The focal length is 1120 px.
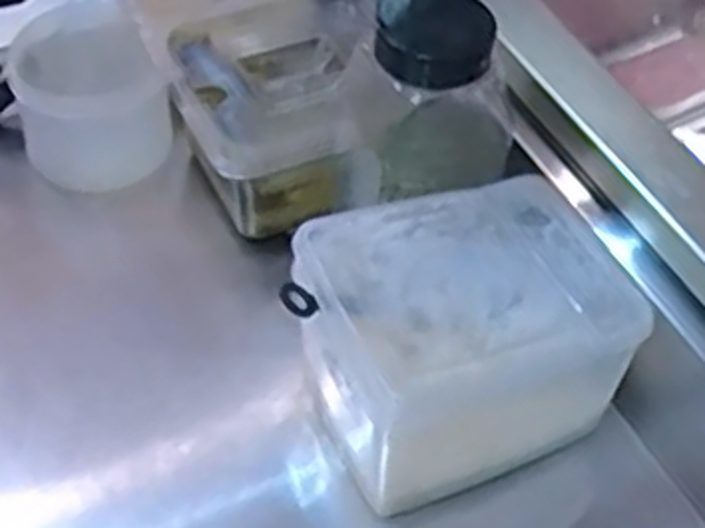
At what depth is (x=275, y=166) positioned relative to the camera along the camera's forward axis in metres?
0.67

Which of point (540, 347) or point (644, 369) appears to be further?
point (644, 369)

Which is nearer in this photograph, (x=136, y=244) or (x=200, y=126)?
(x=200, y=126)

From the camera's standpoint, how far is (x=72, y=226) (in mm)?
771

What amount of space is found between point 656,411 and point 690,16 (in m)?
0.36

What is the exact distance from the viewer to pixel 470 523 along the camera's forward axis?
72.7 centimetres

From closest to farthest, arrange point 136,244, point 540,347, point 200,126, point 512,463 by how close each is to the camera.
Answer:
point 540,347, point 512,463, point 200,126, point 136,244

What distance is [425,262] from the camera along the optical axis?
580mm

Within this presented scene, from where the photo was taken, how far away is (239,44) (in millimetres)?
743

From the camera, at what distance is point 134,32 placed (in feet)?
2.43

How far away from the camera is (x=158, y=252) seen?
2.540ft

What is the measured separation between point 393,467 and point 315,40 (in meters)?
0.32

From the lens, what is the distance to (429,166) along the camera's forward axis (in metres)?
0.65

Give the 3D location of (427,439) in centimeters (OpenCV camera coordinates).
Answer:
(3.7, 8.7, 56.4)

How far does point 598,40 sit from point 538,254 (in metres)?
0.30

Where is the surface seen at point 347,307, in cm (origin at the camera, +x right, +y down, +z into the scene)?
(-0.2, 2.2, 56.6)

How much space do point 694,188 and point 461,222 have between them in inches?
4.83

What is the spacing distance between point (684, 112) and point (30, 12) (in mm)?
447

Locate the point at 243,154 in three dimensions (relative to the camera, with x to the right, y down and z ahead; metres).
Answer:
(-0.064, -0.065, 0.664)

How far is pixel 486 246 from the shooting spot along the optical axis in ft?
1.96

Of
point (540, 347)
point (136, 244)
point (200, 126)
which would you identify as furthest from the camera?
point (136, 244)

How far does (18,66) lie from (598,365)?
0.43 meters

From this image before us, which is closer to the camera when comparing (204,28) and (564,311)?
(564,311)
